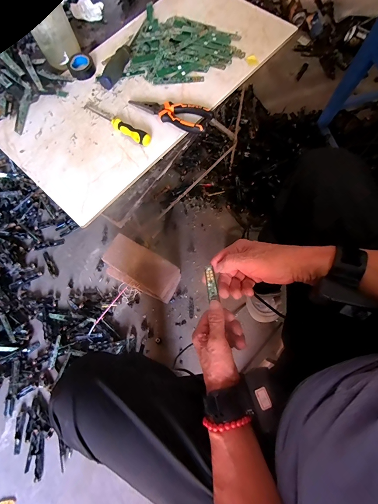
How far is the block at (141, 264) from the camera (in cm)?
81.6
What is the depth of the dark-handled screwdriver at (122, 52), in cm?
51.6
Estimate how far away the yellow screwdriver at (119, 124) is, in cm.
47.2
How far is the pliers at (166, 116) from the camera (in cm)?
48.2
